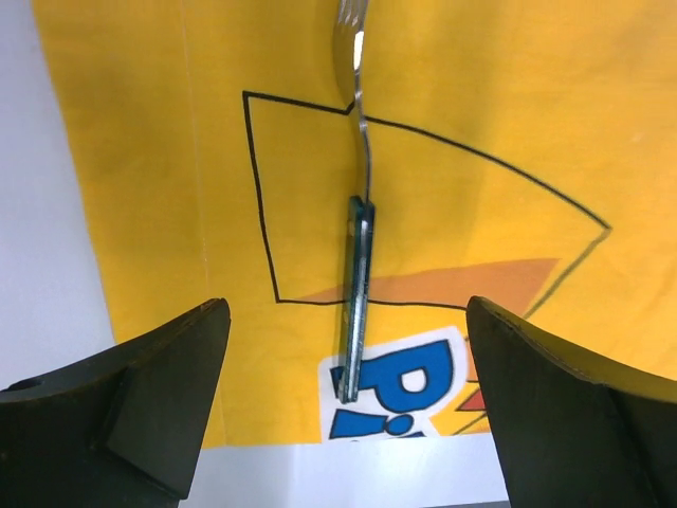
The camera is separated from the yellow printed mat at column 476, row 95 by 15 centimeters.
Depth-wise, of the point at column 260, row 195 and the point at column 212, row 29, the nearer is the point at column 212, row 29.
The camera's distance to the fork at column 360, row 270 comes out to 17 centimeters.
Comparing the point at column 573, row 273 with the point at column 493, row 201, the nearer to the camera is the point at column 493, row 201.
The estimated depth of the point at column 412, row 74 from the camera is 15 centimeters.
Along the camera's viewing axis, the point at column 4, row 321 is 18 centimeters out.
